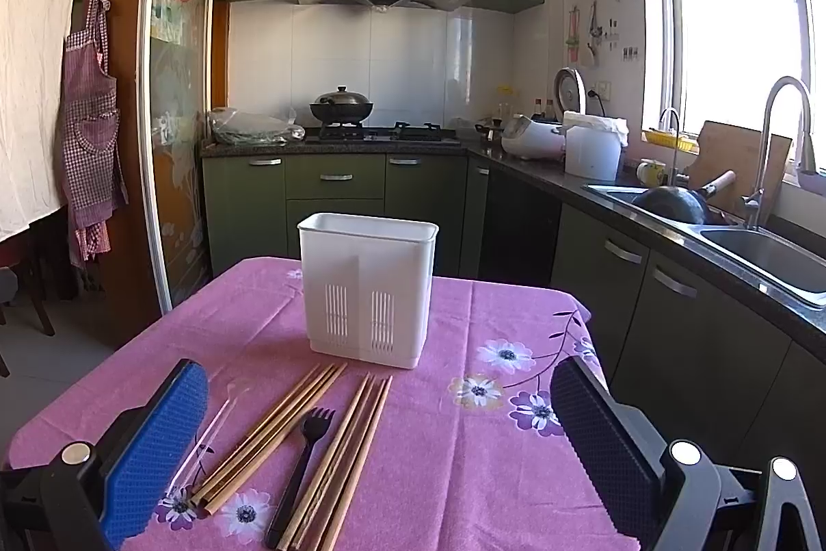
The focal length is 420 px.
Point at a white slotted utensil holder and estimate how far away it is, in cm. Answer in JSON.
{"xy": [368, 291], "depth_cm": 44.4}
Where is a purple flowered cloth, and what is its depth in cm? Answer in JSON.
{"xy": [481, 517], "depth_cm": 27.6}
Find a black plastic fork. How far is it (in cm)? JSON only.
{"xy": [303, 465], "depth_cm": 32.7}
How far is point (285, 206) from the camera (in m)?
1.98
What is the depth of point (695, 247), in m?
0.65
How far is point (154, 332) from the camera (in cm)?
51.8
